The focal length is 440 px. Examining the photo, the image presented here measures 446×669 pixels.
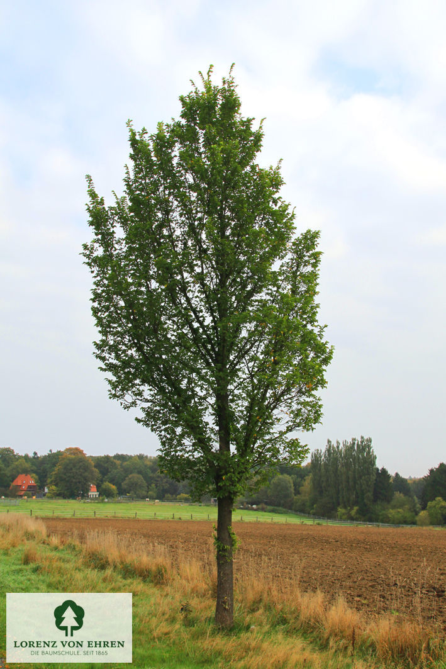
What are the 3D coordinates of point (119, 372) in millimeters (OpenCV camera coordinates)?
(-2143, 779, 9039)

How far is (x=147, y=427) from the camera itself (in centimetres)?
909

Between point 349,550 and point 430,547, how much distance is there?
7491mm

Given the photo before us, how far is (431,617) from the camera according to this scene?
34.4 feet

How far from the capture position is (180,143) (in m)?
9.66

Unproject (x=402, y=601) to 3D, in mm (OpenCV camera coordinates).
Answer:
(4946, 7376, 12078)

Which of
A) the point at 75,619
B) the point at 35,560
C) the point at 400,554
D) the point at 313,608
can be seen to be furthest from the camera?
the point at 400,554

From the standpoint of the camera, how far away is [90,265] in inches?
364

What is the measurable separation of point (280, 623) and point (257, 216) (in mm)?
8819

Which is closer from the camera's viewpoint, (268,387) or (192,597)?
(268,387)

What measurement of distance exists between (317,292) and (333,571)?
1330 centimetres

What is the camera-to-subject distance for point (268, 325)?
8.40 metres

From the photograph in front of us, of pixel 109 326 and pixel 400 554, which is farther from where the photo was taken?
pixel 400 554

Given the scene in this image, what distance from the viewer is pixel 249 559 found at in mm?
18562

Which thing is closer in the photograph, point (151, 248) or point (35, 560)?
point (151, 248)

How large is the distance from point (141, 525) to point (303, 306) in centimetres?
4047

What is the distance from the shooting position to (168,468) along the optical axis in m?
8.77

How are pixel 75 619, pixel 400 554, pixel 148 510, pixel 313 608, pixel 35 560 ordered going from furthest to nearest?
pixel 148 510
pixel 400 554
pixel 35 560
pixel 313 608
pixel 75 619

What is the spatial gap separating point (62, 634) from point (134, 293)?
612 cm

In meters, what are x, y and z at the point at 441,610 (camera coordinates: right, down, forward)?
(5.64, 7.10, 11.28)

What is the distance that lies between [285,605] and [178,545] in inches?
563

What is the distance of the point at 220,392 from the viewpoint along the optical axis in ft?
27.7

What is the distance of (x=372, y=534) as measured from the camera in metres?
47.2
